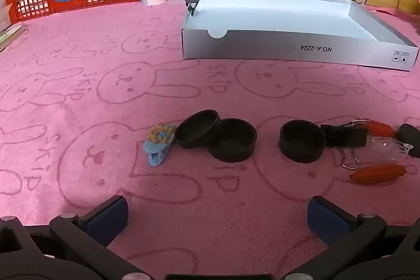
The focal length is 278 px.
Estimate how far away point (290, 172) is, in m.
0.175
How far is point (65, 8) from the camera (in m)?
0.535
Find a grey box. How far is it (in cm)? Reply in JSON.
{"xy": [295, 45], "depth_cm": 28.1}
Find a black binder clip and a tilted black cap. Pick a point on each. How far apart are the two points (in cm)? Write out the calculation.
Black binder clip: at (345, 138), depth ≈ 18.7 cm
Tilted black cap: at (199, 129), depth ≈ 19.3 cm
Difference in the image plane ≈ 10.6 cm
Depth difference = 19.3 - 18.7 = 0.6 cm
Total distance = √(difference in the image plane² + depth difference²) = √(10.6² + 0.6²) = 10.6 cm
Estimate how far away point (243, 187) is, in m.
0.167
